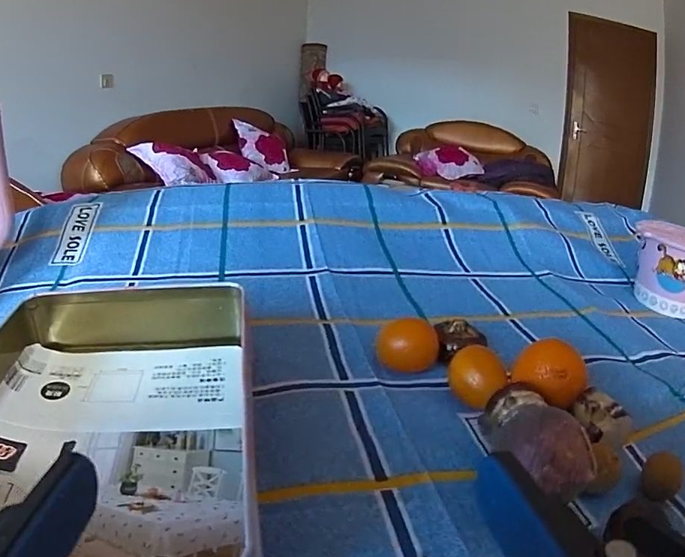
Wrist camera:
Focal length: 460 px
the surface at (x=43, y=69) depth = 192.2 cm.
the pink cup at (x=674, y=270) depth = 39.2 cm.
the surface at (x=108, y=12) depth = 220.7 cm.
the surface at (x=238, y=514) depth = 16.9 cm.
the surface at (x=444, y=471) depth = 20.1 cm.
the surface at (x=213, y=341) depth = 29.0 cm.
